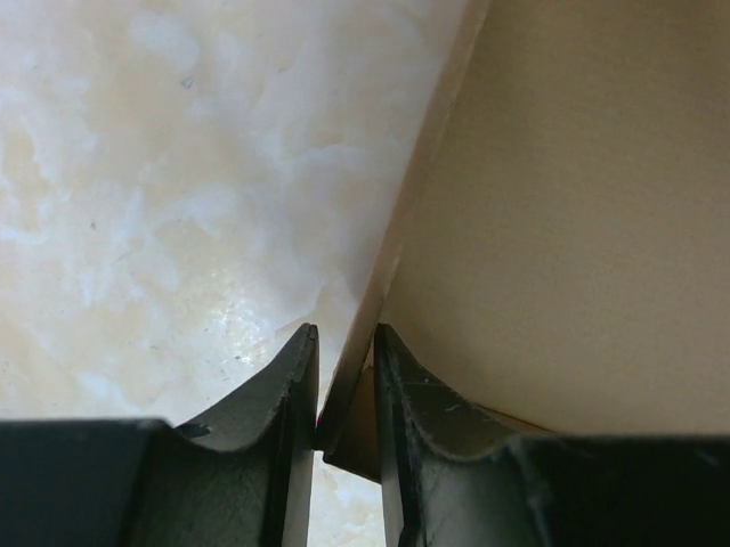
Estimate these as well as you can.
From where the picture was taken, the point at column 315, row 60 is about 16cm away.
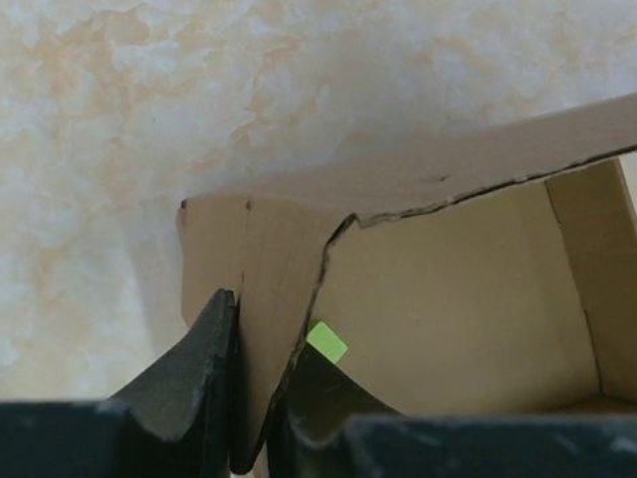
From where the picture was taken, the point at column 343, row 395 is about 8cm away.
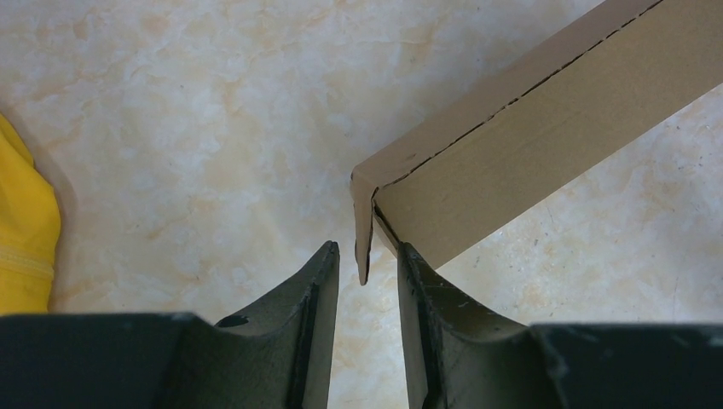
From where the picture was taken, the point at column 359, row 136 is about 36cm away.
